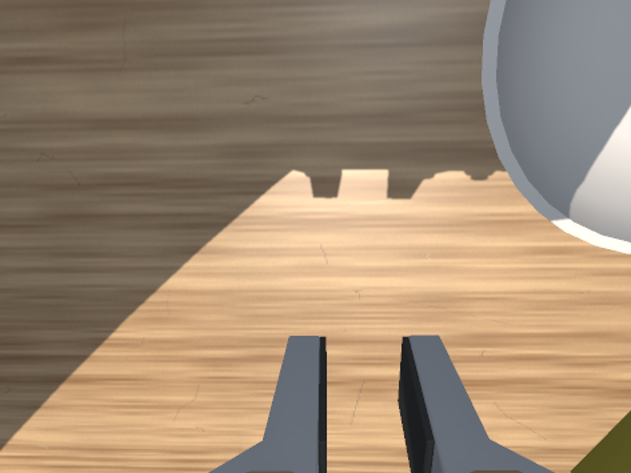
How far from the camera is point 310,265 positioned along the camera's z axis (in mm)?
158

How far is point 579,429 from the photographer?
0.601ft

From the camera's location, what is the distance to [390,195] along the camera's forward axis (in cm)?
14.6

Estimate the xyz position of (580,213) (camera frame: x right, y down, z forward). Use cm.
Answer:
(6.5, -0.6, 12.6)

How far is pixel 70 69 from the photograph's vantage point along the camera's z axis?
0.446 ft

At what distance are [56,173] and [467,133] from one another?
114mm

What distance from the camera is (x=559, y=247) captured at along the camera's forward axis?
15.1cm

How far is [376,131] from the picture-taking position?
0.455 feet

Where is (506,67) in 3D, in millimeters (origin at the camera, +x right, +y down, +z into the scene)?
(42, -37, 115)

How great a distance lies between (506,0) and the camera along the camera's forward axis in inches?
4.08

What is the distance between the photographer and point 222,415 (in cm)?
18.8

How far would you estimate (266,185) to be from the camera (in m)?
0.147

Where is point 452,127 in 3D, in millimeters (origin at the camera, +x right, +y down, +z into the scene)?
(36, -29, 137)
